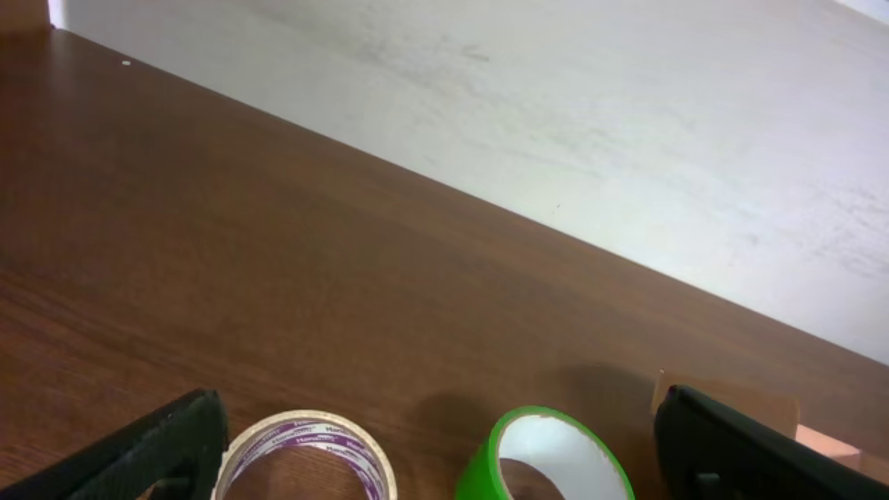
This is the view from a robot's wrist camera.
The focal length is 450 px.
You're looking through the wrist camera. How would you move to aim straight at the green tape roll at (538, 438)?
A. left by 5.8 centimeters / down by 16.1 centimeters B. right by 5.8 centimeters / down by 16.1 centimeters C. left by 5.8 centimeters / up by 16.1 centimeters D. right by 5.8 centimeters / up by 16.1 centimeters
B.
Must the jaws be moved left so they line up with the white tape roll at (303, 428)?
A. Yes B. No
A.
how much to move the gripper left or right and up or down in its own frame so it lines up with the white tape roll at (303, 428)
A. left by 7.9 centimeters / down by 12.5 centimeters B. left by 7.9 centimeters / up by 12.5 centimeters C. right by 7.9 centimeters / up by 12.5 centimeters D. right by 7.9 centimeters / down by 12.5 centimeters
A.
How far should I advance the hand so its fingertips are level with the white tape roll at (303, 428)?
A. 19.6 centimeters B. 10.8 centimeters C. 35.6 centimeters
B.
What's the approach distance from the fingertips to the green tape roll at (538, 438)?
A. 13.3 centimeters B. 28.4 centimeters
A.
